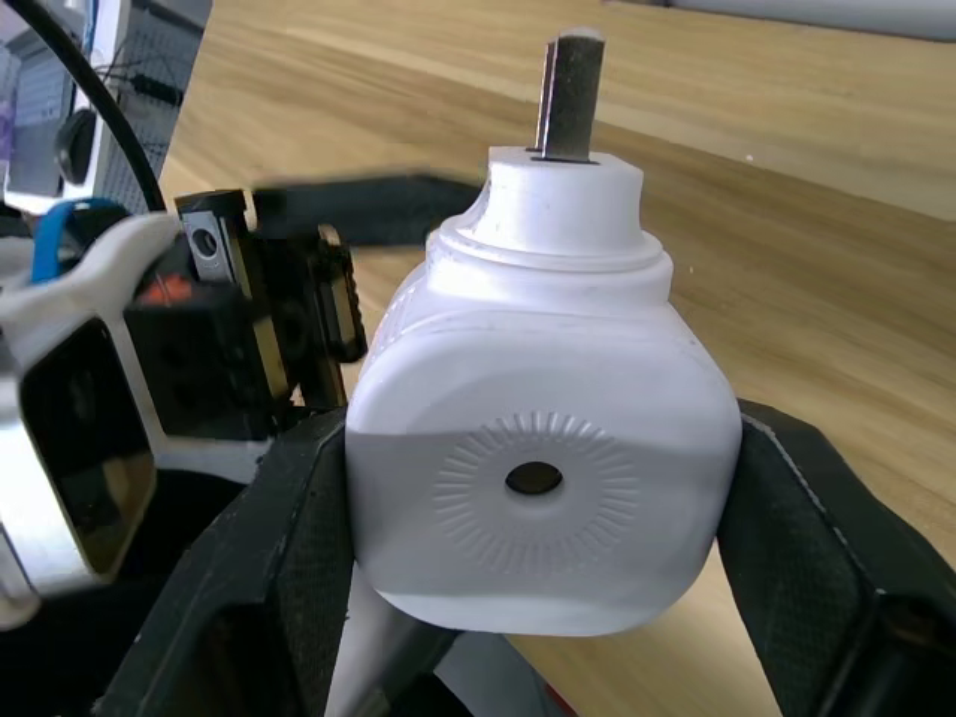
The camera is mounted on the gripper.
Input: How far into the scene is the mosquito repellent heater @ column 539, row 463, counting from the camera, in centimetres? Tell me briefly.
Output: Along the camera's viewing axis, the mosquito repellent heater @ column 539, row 463 is 8.4 centimetres out.
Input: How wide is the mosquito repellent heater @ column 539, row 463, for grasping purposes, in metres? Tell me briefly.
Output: The real width of the mosquito repellent heater @ column 539, row 463 is roughly 0.052 metres.
